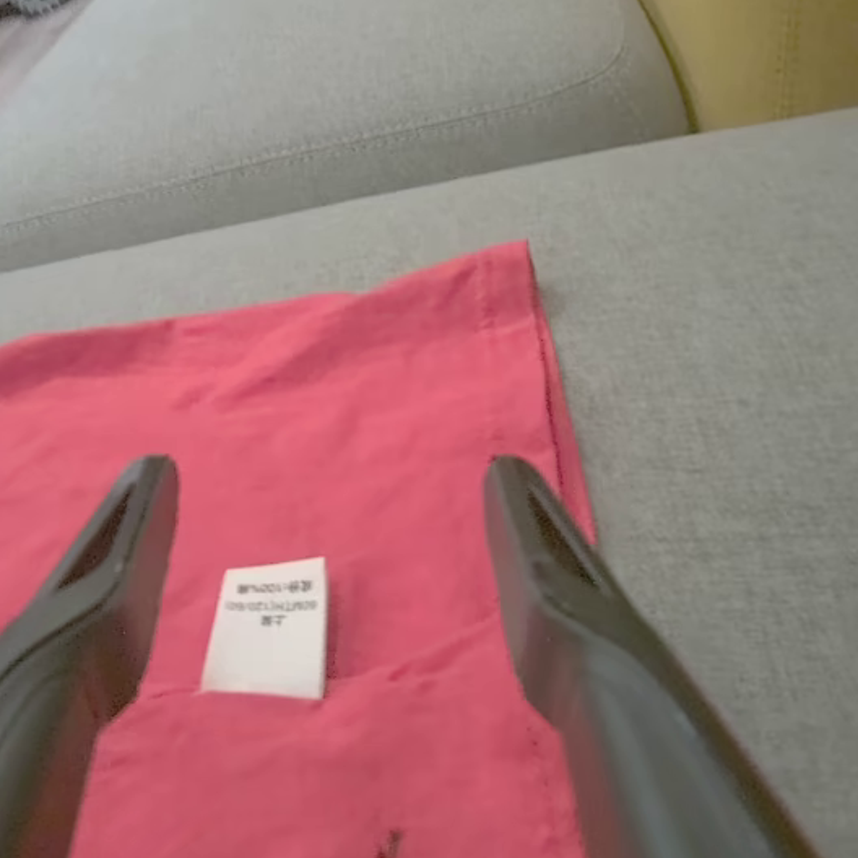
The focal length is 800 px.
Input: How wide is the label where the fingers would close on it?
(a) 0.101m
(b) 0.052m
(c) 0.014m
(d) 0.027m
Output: (d)
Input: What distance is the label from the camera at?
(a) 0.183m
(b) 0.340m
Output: (a)
